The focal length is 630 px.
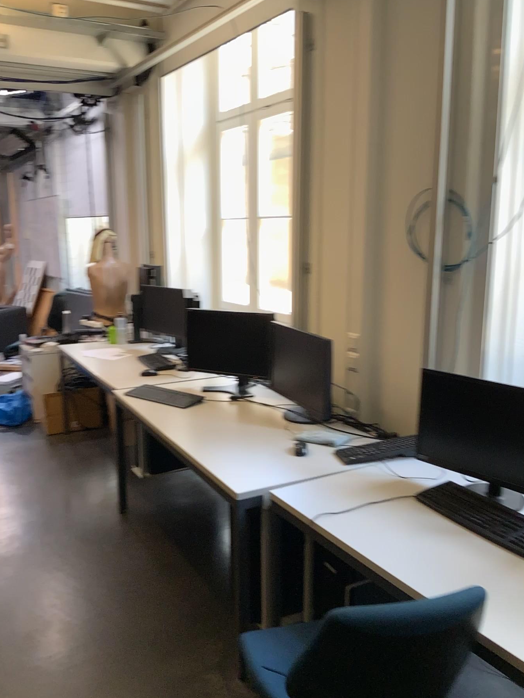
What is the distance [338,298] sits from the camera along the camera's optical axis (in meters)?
3.20

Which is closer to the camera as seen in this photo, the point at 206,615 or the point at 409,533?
the point at 409,533

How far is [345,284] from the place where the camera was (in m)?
3.15

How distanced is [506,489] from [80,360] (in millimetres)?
3220

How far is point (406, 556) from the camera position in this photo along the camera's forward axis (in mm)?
1741

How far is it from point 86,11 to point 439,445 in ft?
13.3

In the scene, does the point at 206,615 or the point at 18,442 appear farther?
the point at 18,442

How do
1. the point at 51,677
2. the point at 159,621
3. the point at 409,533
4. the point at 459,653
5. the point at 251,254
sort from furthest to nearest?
the point at 251,254 > the point at 159,621 > the point at 51,677 > the point at 409,533 > the point at 459,653

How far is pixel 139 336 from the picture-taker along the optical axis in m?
4.76

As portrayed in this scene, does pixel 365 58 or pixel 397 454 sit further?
pixel 365 58

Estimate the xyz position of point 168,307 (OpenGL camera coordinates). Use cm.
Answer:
(-69, 31, -460)

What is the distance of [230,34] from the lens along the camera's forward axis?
3973mm

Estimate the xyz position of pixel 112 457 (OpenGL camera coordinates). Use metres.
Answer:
(-1.07, -0.78, -4.49)

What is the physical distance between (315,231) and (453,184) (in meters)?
0.93

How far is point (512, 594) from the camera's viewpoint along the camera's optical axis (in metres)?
1.57

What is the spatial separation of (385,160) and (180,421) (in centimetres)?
153

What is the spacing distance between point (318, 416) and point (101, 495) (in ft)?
5.60

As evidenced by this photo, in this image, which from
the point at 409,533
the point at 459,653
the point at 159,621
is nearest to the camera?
the point at 459,653

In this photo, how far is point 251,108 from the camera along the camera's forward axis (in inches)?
182

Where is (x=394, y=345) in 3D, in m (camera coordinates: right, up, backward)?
(0.61, 0.02, -2.86)

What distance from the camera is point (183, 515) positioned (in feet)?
11.7

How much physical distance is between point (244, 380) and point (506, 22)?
204 cm

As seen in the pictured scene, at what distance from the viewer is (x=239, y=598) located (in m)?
2.26
